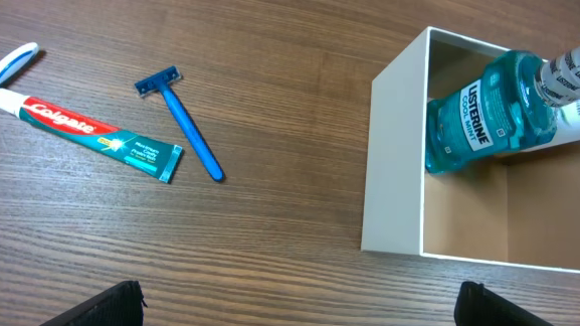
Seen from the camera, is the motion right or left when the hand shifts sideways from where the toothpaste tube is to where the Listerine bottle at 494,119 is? right
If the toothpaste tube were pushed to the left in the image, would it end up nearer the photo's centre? no
